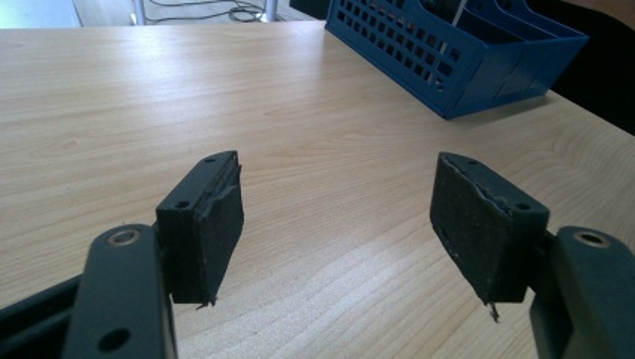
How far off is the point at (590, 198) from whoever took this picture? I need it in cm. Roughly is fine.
32cm
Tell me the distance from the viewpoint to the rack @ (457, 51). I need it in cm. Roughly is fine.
35cm
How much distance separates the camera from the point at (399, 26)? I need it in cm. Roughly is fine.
40cm
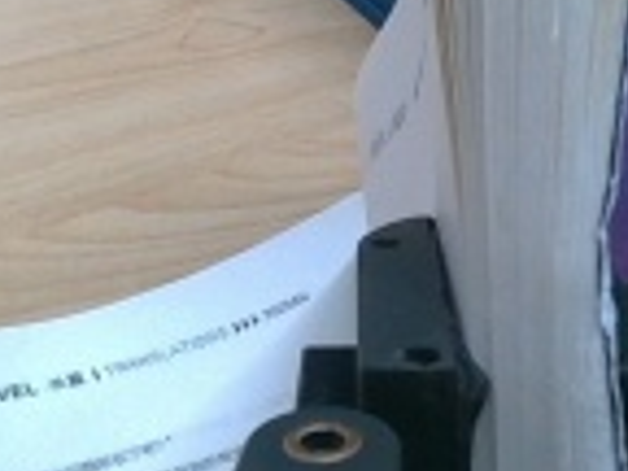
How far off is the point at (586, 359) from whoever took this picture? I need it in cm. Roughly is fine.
8cm
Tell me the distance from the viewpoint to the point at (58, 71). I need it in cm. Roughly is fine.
27cm
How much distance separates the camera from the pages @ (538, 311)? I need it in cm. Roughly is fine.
8cm
